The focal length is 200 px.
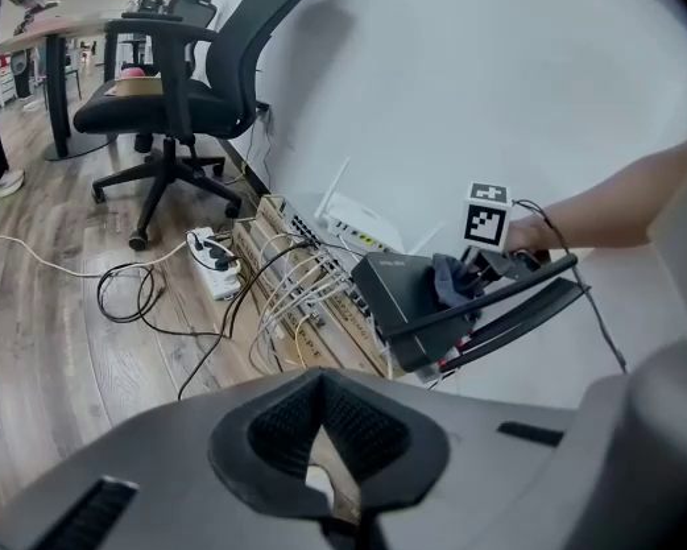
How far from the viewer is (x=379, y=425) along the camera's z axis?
6.8 centimetres

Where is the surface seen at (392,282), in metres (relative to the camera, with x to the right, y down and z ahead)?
(0.071, 0.012, 0.290)

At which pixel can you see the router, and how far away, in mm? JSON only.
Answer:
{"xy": [405, 297], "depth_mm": 287}

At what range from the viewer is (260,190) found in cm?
91.4

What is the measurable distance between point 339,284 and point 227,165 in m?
1.154

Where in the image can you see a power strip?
(209,261)

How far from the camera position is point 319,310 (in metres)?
0.413

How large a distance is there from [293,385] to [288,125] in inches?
35.08

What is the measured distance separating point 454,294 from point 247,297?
47.8 centimetres

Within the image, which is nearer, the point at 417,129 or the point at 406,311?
the point at 406,311

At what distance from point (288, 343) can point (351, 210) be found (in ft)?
1.104

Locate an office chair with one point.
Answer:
(182, 91)

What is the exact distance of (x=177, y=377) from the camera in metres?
0.374

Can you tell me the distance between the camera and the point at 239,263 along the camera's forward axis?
48.1 centimetres

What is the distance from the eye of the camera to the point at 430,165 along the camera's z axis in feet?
1.420

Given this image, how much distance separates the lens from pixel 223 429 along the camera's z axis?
0.158ft

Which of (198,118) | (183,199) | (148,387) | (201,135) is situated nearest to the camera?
(148,387)

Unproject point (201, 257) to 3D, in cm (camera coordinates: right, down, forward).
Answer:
(-37.4, -4.5, 44.6)

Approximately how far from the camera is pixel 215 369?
1.412 feet

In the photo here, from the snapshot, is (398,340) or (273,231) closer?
(398,340)
